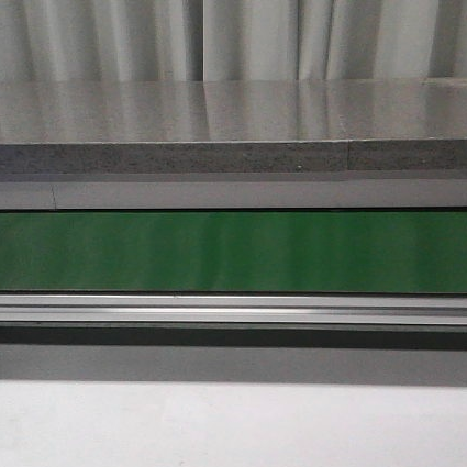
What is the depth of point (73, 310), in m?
0.37
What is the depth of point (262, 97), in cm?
124.2
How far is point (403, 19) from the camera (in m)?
1.20
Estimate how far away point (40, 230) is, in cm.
46.1
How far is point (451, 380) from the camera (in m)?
0.38
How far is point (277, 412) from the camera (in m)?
0.35
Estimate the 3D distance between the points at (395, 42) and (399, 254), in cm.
97.2
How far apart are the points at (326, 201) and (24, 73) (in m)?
0.96
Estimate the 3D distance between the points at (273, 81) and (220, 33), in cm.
15.6
